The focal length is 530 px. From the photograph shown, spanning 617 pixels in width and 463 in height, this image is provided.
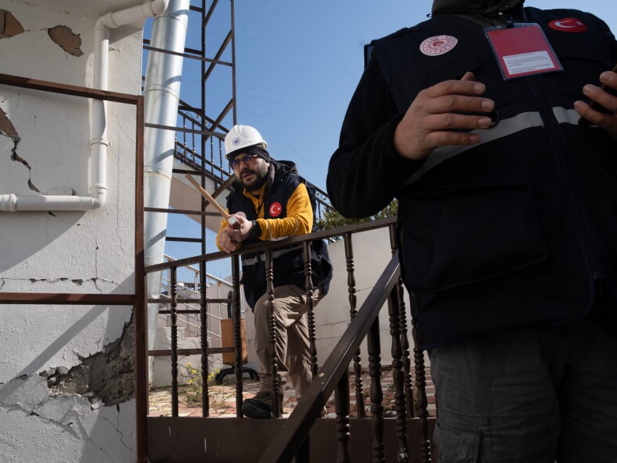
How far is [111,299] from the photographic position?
3.41m

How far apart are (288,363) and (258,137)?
1.66 m

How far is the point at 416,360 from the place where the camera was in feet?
8.29

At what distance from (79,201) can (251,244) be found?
3.74 feet

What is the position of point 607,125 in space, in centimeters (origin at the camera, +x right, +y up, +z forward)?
(56, 20, 101)

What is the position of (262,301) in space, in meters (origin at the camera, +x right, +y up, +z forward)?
(-0.29, -0.44, 3.30)

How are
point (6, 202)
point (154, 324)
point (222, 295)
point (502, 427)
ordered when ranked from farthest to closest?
point (222, 295) → point (154, 324) → point (6, 202) → point (502, 427)

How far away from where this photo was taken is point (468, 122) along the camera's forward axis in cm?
99

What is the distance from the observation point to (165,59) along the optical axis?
6.91 meters

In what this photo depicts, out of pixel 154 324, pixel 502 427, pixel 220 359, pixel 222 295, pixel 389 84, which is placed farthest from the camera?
pixel 222 295

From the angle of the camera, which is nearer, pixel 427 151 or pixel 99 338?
pixel 427 151

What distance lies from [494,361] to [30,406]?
3024 mm

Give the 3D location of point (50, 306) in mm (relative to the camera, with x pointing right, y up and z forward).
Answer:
(-1598, -464, 3256)

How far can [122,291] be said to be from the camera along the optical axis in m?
3.48

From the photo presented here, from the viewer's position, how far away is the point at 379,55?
4.19 feet

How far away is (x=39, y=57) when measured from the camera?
11.3ft

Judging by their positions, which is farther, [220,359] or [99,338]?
[220,359]

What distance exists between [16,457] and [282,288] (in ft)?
6.00

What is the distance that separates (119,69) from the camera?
12.1ft

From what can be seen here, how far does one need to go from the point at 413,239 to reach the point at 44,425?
9.58 feet

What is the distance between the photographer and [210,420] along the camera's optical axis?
3.24 meters

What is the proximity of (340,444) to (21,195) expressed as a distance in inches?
101

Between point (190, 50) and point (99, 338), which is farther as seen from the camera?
point (190, 50)
